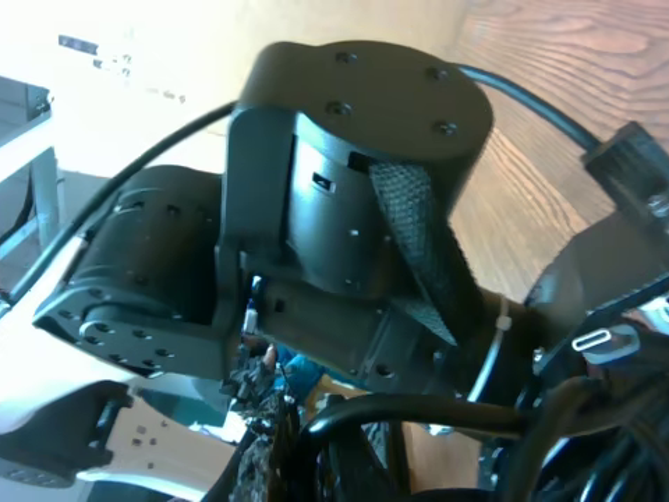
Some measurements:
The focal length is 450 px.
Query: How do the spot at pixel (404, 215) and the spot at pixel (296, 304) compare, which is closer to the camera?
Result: The spot at pixel (404, 215)
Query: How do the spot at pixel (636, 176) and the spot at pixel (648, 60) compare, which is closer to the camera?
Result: The spot at pixel (636, 176)
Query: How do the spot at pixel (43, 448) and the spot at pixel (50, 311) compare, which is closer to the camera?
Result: The spot at pixel (50, 311)
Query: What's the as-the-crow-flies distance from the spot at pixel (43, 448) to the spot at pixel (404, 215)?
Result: About 33.1cm
